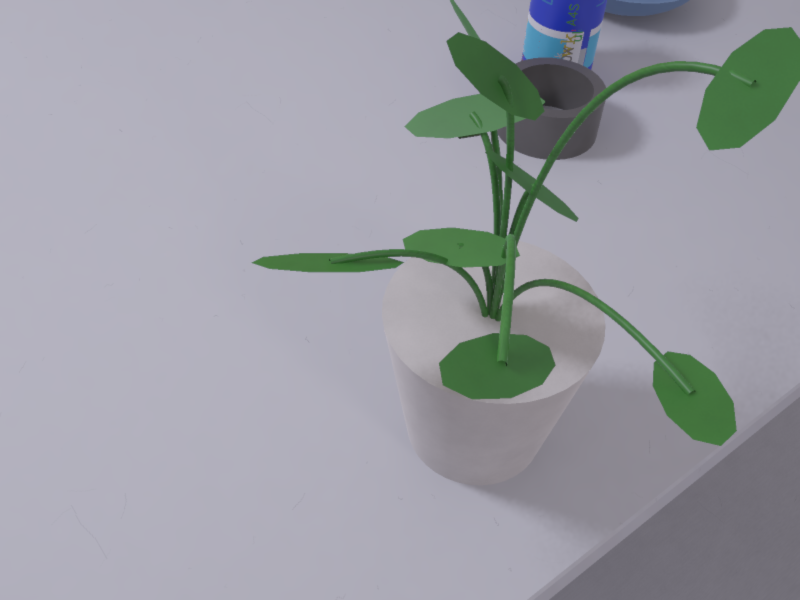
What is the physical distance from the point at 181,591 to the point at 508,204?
0.30m

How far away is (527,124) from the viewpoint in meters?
0.80

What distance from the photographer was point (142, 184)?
2.549ft

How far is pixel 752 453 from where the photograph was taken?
4.324 feet

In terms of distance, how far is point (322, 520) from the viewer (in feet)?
1.84

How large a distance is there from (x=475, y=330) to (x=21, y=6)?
745mm

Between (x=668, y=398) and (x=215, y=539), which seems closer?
(x=668, y=398)

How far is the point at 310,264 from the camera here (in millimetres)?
433

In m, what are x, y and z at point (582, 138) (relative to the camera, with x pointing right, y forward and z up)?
(0.171, 0.812, 0.151)

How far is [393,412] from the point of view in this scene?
619 mm

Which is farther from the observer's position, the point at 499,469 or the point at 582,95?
the point at 582,95

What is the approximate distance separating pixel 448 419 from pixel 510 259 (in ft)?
0.58

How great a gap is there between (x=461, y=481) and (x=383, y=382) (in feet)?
0.33

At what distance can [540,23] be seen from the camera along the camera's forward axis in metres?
0.85

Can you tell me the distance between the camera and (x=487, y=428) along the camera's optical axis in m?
0.51

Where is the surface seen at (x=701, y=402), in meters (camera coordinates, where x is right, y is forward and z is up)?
(0.123, 0.355, -0.042)

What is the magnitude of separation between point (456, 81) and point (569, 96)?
0.12m

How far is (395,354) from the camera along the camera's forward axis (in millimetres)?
504

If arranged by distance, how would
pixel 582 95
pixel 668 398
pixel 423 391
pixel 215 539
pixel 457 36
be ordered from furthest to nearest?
pixel 582 95 > pixel 215 539 > pixel 423 391 > pixel 457 36 > pixel 668 398

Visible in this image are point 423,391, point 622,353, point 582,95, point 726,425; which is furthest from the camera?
point 582,95

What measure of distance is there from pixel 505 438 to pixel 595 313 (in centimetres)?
9.3

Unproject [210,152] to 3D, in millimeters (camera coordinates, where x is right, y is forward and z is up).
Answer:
(-177, 811, 138)

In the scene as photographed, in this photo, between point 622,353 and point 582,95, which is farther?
point 582,95
